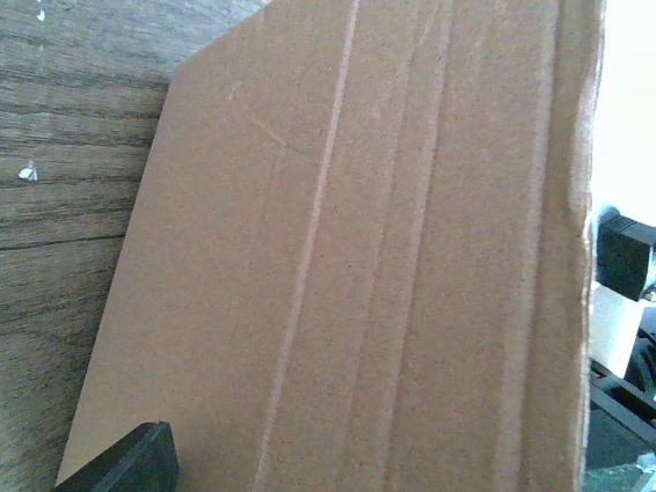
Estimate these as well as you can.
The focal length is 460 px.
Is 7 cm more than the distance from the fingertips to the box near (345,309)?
Yes.

